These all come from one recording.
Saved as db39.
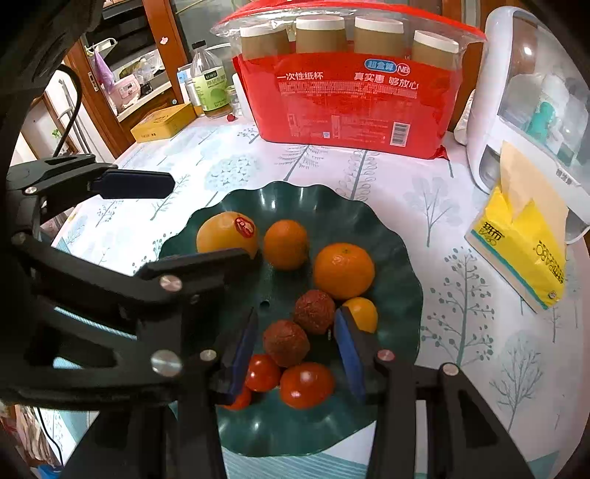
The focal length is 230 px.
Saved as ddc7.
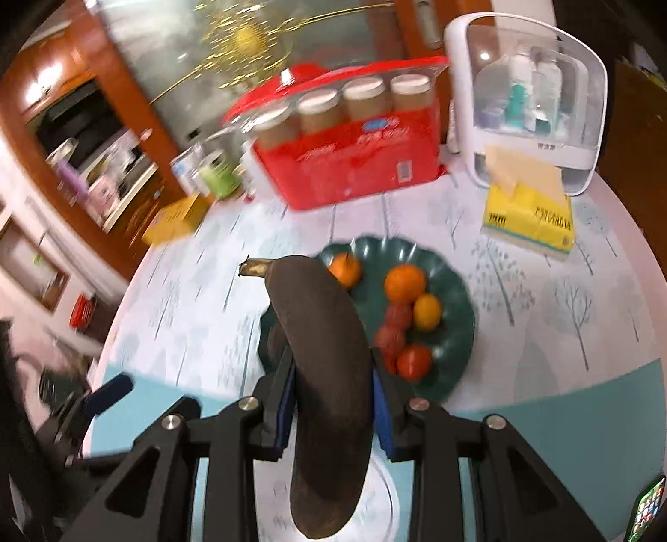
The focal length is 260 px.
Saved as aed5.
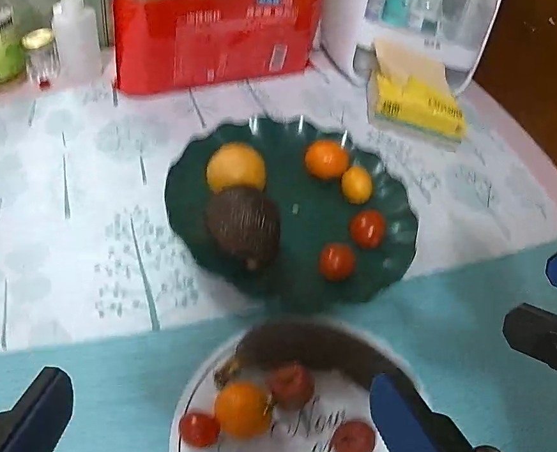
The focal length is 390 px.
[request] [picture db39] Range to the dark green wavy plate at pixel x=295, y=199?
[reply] approx. 0.223 m
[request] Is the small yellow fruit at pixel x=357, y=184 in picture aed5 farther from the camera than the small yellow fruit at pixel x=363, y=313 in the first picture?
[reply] yes
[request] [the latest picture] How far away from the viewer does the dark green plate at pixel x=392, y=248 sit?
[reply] approx. 0.359 m
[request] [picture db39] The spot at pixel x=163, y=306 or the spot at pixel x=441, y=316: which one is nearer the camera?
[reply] the spot at pixel x=163, y=306
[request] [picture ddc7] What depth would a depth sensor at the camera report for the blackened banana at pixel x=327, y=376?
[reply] approx. 0.095 m
